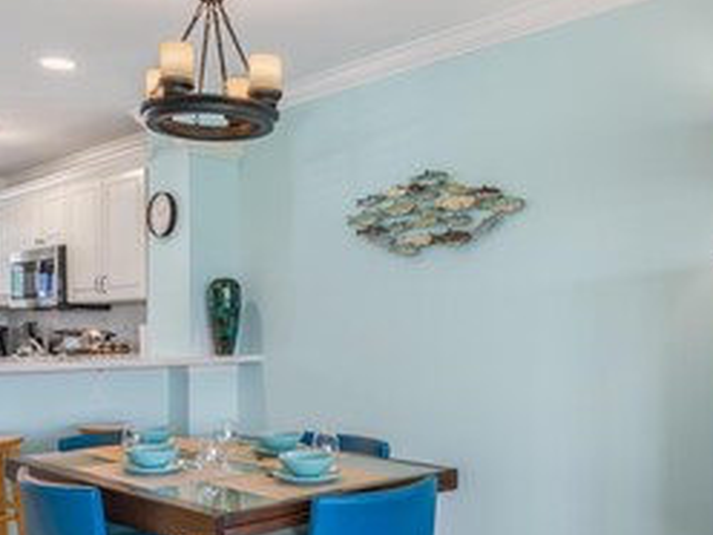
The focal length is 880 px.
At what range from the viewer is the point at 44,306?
598cm

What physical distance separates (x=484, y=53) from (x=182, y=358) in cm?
217

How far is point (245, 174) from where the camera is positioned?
4862 mm

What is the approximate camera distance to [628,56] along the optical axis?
3.23 meters

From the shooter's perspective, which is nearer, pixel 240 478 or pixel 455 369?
pixel 240 478

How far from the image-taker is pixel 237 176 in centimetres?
491

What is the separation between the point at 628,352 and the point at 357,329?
1.40 meters

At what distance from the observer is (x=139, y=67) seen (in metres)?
4.14

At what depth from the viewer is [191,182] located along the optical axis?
4739 mm

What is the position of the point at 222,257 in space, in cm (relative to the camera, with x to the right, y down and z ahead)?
(-74, -4, 484)

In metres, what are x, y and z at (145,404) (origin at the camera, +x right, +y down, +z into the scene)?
(-1.10, 0.72, 4.50)

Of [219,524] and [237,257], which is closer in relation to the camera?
[219,524]

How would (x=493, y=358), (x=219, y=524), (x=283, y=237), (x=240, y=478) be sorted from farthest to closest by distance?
1. (x=283, y=237)
2. (x=493, y=358)
3. (x=240, y=478)
4. (x=219, y=524)

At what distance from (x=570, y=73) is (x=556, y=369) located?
3.68 feet

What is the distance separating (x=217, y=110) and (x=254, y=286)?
224 cm

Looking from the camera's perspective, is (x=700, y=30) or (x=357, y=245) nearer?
(x=700, y=30)

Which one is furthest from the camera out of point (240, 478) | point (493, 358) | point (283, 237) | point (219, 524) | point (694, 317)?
point (283, 237)

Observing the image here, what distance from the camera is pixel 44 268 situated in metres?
5.87

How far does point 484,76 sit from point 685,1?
0.86 metres

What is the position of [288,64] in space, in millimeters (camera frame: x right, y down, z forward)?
(-316, -928, 4149)

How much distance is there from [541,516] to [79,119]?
340 cm

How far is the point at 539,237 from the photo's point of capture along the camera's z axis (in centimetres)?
344

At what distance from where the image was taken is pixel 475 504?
358 centimetres
